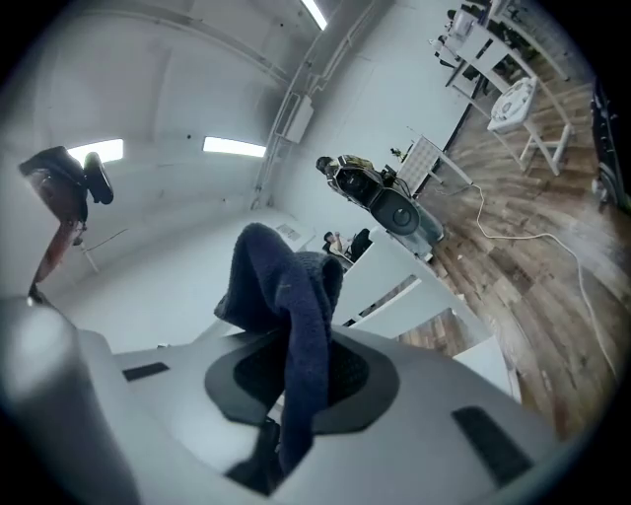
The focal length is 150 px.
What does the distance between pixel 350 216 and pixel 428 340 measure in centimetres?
290.5

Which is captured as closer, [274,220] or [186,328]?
[186,328]

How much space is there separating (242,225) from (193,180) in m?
1.237

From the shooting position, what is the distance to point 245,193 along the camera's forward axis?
9.705 ft

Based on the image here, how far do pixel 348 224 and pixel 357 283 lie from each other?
128.20 inches

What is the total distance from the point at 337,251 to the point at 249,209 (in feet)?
7.385

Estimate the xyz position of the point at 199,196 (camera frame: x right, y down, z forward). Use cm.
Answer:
(-189.4, -97.3, 215.8)

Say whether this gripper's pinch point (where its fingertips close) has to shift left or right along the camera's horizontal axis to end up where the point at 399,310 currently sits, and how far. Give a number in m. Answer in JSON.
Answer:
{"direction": "right", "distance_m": 0.203}

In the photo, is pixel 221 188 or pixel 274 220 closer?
pixel 221 188

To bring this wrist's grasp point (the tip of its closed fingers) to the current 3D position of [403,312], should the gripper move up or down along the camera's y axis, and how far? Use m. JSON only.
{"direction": "down", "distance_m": 0.076}

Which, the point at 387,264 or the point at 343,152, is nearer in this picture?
the point at 387,264

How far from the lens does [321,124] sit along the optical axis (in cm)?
263.1

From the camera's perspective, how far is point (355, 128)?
2.422 metres

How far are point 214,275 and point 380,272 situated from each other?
2.158m

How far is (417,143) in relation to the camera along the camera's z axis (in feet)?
3.584

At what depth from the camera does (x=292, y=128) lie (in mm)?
2426

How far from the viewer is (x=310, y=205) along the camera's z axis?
358.0cm

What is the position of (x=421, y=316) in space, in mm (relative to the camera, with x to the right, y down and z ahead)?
(244, 138, 268)

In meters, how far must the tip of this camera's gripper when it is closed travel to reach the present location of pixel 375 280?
0.228

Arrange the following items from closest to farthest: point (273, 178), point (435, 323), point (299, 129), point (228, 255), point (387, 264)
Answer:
point (387, 264), point (435, 323), point (228, 255), point (299, 129), point (273, 178)

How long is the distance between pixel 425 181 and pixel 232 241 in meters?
3.764

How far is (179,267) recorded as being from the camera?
1649 mm

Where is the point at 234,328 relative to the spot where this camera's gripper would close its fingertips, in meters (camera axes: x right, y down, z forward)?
(-0.910, 0.871, 1.495)

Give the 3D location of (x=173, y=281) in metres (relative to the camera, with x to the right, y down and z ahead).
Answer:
(-1.720, 0.359, 1.485)

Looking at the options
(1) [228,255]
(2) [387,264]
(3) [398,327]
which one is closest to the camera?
(2) [387,264]

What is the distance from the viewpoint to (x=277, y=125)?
2.242 meters

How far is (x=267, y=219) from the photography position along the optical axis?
11.208 feet
